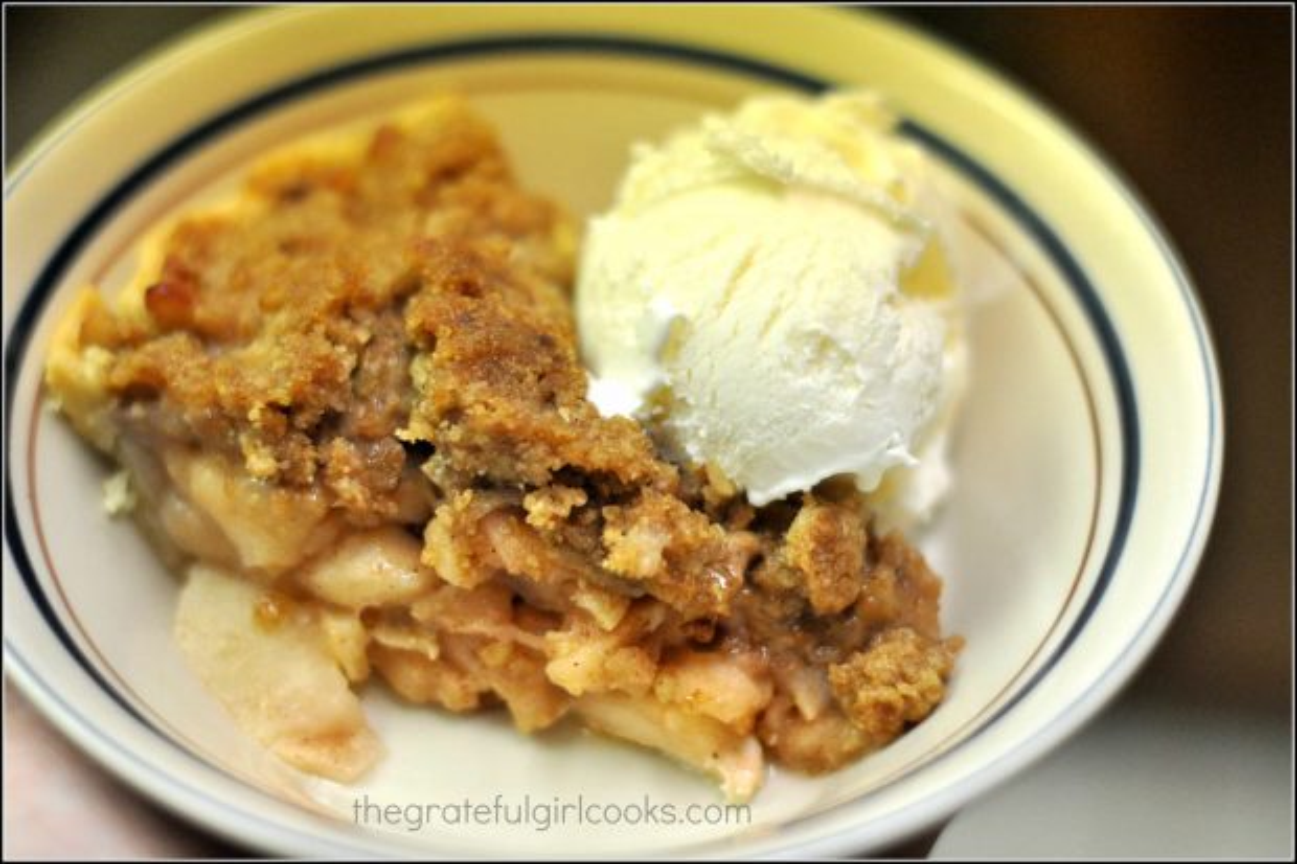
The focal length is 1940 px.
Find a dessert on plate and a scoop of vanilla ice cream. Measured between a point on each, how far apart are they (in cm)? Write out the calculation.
Dessert on plate: at (536, 478), depth ≈ 25.8 cm
Scoop of vanilla ice cream: at (781, 302), depth ≈ 27.1 cm
Offset across the image ≈ 4.1 cm
Depth offset = 27.1 - 25.8 = 1.3 cm
Distance = sqrt(offset across the image^2 + depth offset^2) = sqrt(4.1^2 + 1.3^2) = 4.3 cm
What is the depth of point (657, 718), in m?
0.268
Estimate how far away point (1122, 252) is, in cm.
29.8
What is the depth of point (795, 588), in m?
0.264
